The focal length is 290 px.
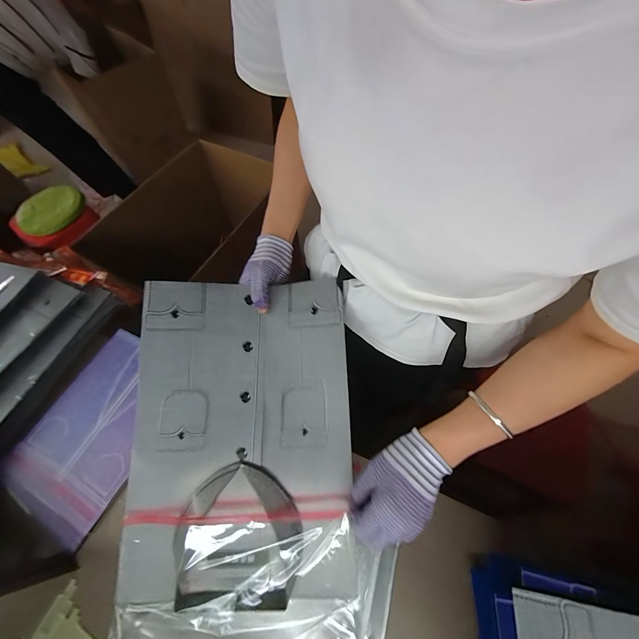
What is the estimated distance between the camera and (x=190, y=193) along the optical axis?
1.155 meters

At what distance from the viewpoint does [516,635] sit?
0.283 metres

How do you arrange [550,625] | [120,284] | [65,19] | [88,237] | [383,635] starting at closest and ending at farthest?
[550,625] → [383,635] → [88,237] → [120,284] → [65,19]

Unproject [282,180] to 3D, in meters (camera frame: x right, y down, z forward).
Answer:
(-0.056, -0.207, 0.433)

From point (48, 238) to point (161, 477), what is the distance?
1.401 m

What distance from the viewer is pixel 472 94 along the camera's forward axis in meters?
0.148

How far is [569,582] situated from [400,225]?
406mm

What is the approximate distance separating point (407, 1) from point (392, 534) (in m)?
0.397

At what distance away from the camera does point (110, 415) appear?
52.4 cm

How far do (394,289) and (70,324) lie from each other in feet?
1.896

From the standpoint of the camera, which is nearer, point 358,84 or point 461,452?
point 358,84

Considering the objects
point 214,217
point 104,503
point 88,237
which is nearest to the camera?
point 104,503

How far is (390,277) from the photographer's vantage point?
0.314 metres

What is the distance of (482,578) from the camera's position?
1.175 ft

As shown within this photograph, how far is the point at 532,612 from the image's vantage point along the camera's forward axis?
0.944ft

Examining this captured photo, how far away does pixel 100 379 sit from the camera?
0.537 meters

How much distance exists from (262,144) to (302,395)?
202.1cm

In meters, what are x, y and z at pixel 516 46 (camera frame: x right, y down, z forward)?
(0.086, -0.119, 0.127)

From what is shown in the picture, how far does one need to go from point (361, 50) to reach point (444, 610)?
1.983ft

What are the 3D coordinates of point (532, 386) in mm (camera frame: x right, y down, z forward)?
(225, 71, 309)

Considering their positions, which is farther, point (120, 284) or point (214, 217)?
point (214, 217)

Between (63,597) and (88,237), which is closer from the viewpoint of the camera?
(63,597)

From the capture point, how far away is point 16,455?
1.598ft
